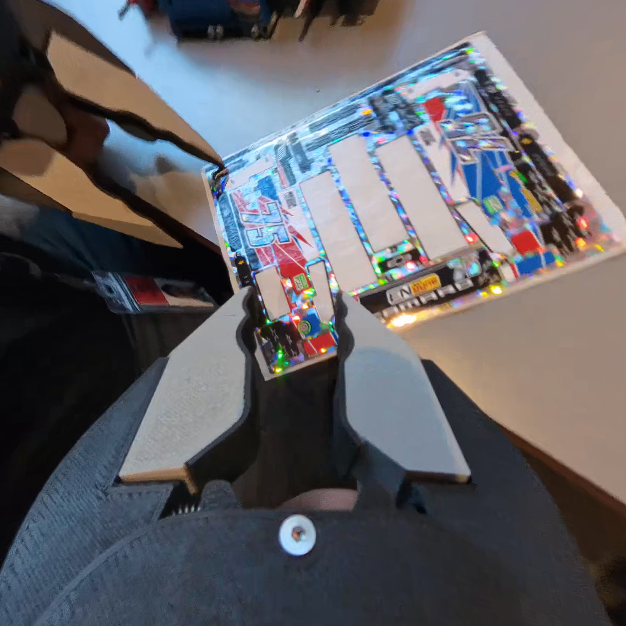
Input: camera to the point at (x=359, y=202) distance pls
(Unit: inches)
Output: 7.5 inches
Input: camera to the point at (x=223, y=273) longer than camera to the point at (x=395, y=249)? Write 1 for yes and 0 for no.
Output: 1
Input: Work out how far the point at (x=491, y=236) is from the camera's viewpoint. (Unit: inches)
Output: 6.7 inches
Input: Say the depth of the point at (x=408, y=469). (Unit: inches)
Output: 2.5 inches
